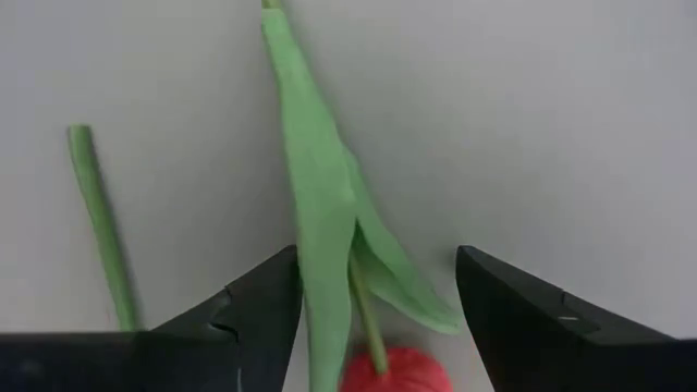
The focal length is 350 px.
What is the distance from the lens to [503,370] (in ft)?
0.263

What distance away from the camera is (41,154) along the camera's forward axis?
9.8 centimetres

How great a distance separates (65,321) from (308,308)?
3.45 inches

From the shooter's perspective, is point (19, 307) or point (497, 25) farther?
point (19, 307)

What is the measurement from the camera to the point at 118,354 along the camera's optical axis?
3.5 cm

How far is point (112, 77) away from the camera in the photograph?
0.092 metres

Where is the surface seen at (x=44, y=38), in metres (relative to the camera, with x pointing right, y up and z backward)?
(-0.078, 0.041, -0.089)

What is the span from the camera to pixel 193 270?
10.8 centimetres

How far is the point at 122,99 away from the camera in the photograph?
94 millimetres

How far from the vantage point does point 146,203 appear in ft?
0.335

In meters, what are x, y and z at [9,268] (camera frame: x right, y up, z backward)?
(-0.106, -0.022, -0.109)

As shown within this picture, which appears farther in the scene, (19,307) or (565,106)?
(19,307)

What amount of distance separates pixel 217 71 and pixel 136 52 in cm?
2.1

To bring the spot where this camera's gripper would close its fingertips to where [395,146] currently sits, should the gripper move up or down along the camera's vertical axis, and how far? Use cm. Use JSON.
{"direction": "up", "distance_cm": 3.3}

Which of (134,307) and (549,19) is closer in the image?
(549,19)

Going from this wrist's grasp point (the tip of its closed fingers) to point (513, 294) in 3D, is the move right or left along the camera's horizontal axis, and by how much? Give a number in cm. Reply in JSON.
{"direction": "right", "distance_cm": 2.5}

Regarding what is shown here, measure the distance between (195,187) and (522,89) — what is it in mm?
93

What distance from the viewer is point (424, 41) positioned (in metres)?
0.089

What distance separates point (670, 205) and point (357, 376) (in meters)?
0.105

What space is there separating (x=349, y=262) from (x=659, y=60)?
0.096 m

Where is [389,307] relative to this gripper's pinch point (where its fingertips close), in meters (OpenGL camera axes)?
(0.002, -0.016, -0.001)

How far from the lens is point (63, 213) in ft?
0.339

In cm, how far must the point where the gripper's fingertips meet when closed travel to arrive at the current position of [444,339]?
3.4

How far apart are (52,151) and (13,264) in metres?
0.041

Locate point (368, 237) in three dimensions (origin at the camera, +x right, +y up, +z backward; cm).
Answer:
(0.5, -1.1, -9.6)
